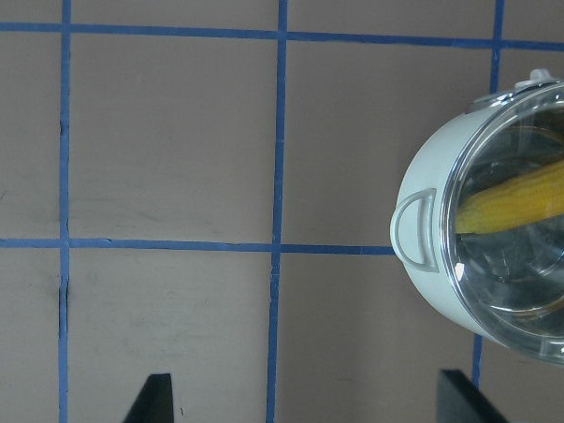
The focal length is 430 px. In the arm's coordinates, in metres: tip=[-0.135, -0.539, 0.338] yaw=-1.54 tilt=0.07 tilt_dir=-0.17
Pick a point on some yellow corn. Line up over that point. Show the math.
Yellow corn: pixel (527, 198)
Spot straight below the gripper: (274, 264)
Offset right in the image ~ 0.235 m
Offset up in the image ~ 0.071 m
Image right, in the arm's axes = (cos(yaw), sin(yaw)) = (cos(-1.54), sin(-1.54)) = (0.031, -1.000)
Image up, in the arm's axes = (-sin(yaw), cos(yaw)) = (1.000, 0.031)
Move = offset right * image right + offset up * image up = 0.235 * (0.031, -1.000) + 0.071 * (1.000, 0.031) = (0.078, -0.233) m
New position = tip + move = (-0.135, -0.539) + (0.078, -0.233) = (-0.057, -0.772) m
Length of the move = sqrt(0.078**2 + (-0.233)**2) = 0.246 m
Lined up to begin with (within 0.02 m)? 0.246 >= 0.02, so no
